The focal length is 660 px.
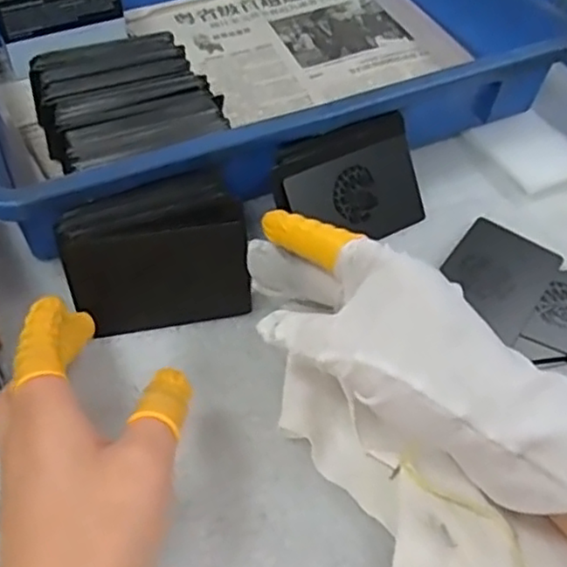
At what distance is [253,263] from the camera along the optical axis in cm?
33.1

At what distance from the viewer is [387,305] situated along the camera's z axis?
25.8cm

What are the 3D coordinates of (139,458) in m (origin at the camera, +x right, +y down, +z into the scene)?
(-0.050, 0.060, 0.229)

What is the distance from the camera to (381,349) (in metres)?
0.249

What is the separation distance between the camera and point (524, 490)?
0.827 feet

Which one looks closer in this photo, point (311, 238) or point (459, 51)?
point (311, 238)

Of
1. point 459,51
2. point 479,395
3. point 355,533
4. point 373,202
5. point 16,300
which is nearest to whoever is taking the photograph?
point 479,395

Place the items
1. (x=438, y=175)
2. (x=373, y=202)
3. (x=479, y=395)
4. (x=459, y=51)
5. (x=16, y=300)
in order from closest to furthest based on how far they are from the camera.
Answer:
(x=479, y=395)
(x=16, y=300)
(x=373, y=202)
(x=438, y=175)
(x=459, y=51)

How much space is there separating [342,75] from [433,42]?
82mm

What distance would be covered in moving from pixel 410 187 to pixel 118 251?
18.1 cm

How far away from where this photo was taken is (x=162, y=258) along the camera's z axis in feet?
1.074

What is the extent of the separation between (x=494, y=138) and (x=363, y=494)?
0.267 metres

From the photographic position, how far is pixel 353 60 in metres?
0.480

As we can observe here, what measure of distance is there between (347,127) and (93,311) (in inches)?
6.75

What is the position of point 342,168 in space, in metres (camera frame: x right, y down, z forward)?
(0.034, -0.066, 0.375)

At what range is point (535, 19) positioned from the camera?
0.440 metres

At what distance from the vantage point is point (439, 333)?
247 mm

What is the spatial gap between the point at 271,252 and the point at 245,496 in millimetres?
113

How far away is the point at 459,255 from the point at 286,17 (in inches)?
9.99

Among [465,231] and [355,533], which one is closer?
[355,533]

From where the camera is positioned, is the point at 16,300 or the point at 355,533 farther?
the point at 16,300

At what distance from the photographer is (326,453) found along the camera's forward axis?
305mm

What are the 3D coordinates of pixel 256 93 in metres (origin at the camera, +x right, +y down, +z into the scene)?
(-0.019, -0.133, 0.460)
